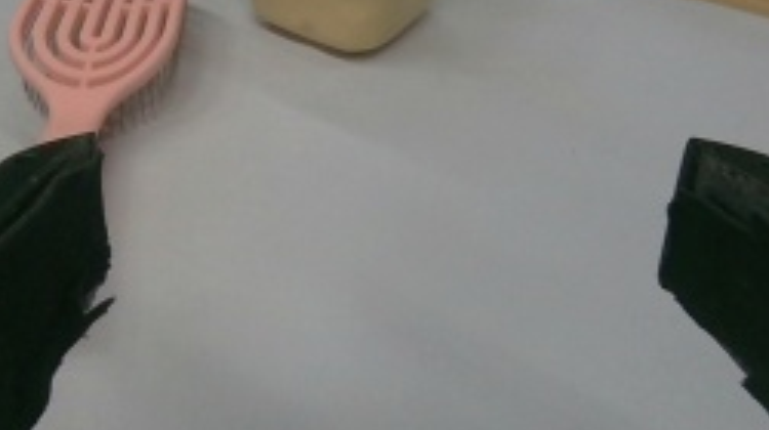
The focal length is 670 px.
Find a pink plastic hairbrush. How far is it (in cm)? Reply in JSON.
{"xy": [103, 13], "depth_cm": 30.7}
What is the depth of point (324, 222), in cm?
25.4
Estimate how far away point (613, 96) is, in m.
0.319
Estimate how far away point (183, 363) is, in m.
0.207
